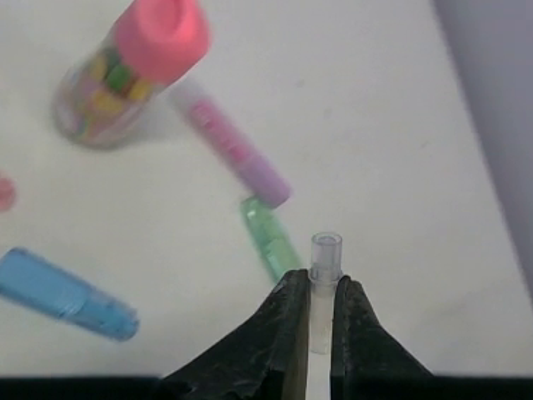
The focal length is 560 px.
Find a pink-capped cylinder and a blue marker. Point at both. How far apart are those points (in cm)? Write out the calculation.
Pink-capped cylinder: at (154, 43), depth ≈ 26.8 cm
Blue marker: at (26, 279), depth ≈ 29.8 cm
Difference in the image plane ≈ 14.2 cm
Depth difference = 29.8 − 26.8 = 3.0 cm
Distance = √(difference in the image plane² + depth difference²) = √(14.2² + 3.0²) = 14.5 cm
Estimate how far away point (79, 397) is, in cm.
3.3
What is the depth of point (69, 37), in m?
0.367
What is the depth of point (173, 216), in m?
0.385
